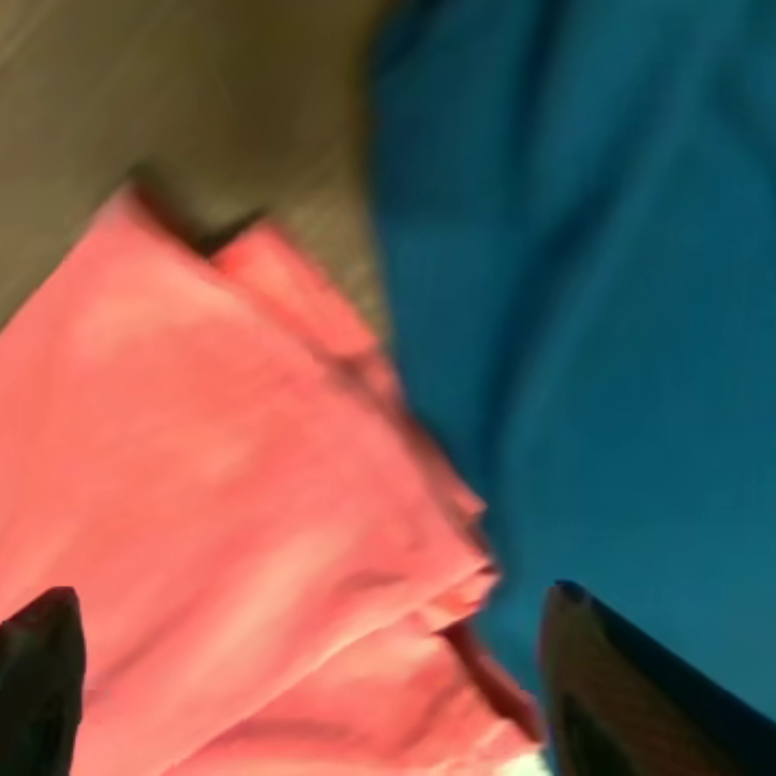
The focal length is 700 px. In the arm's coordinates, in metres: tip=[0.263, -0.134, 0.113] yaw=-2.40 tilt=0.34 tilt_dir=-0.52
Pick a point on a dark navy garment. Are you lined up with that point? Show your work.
Dark navy garment: pixel (688, 175)
Where the gripper would land: (352, 456)
Offset right in the picture ≈ 0.094 m
Offset up in the picture ≈ 0.083 m
Picture right, in the arm's axes = (cos(yaw), sin(yaw)) = (cos(-2.40), sin(-2.40)) = (-0.737, -0.675)
Picture up, in the arm's axes = (-sin(yaw), cos(yaw)) = (0.675, -0.737)
Move = offset right · picture right + offset up · picture up = 0.094 · (-0.737, -0.675) + 0.083 · (0.675, -0.737) = (-0.013, -0.125) m
Goal = tip + move = (0.263, -0.134) + (-0.013, -0.125) = (0.250, -0.259) m
Length of the move = √((-0.013)² + (-0.125)²) = 0.126 m
Lined up (within 0.02 m)? 0.126 ≥ 0.02, so no
